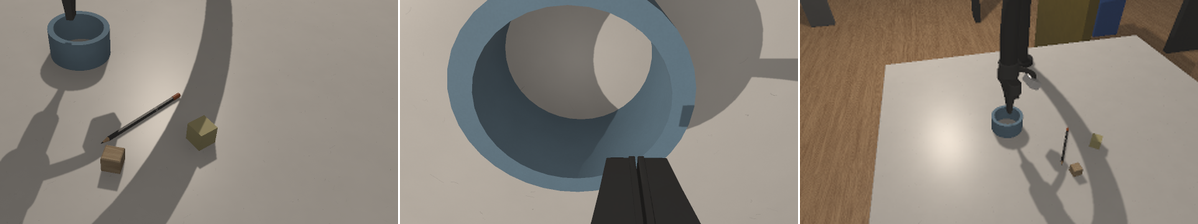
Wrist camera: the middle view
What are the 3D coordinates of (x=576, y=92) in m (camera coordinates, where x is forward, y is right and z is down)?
(0.165, -0.012, -0.011)

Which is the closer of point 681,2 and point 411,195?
point 681,2

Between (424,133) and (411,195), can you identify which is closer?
(424,133)

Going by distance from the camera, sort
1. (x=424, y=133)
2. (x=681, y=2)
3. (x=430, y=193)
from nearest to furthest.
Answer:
(x=681, y=2) → (x=424, y=133) → (x=430, y=193)

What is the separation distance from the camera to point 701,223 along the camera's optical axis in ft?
0.75

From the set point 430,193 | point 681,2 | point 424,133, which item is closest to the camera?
point 681,2

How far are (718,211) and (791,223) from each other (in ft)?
0.20

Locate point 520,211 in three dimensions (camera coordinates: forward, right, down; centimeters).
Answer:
(21.9, -5.8, 7.4)

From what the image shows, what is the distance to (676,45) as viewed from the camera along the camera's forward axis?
10.1cm

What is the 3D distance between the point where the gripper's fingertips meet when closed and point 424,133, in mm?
147

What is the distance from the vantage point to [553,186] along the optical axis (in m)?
0.14

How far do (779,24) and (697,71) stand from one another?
0.144ft

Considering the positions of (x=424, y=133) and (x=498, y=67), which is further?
(x=424, y=133)

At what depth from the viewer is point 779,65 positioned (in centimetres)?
15.7

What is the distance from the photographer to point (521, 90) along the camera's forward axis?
164 mm

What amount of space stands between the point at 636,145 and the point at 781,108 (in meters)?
0.10

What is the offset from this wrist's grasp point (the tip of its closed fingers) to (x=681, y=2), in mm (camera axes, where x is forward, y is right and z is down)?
(48, 28, -69)

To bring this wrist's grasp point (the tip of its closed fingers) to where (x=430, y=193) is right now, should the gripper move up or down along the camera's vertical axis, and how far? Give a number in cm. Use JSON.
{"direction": "down", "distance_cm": 4.0}

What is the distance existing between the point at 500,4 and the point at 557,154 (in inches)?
3.02

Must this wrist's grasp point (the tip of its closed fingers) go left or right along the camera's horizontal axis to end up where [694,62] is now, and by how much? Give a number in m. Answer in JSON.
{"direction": "right", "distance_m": 0.039}

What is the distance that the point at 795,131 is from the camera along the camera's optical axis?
0.18m

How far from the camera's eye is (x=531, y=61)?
155mm

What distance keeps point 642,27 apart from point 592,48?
0.06 metres

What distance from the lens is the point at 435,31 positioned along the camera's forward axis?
0.15m

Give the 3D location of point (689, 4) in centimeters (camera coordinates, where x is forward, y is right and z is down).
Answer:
(14.0, 4.3, -5.1)

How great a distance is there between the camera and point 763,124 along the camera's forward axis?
0.18 metres

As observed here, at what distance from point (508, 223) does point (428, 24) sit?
0.15 metres
